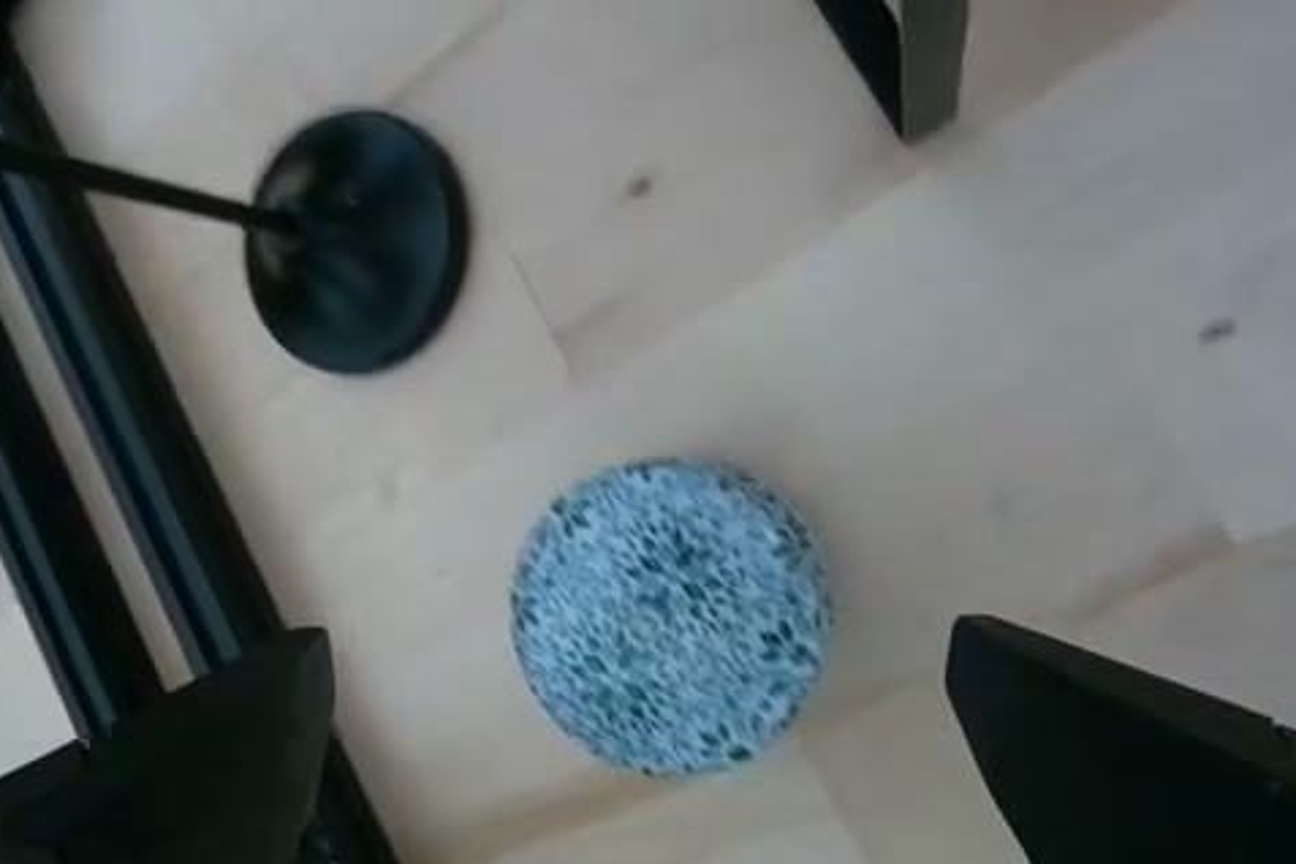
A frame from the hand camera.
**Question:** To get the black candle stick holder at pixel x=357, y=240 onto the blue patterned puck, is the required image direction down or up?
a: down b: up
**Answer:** a

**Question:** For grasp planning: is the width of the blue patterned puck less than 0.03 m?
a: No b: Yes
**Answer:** a

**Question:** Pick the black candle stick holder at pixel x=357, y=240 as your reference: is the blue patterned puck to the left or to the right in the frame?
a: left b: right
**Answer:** b

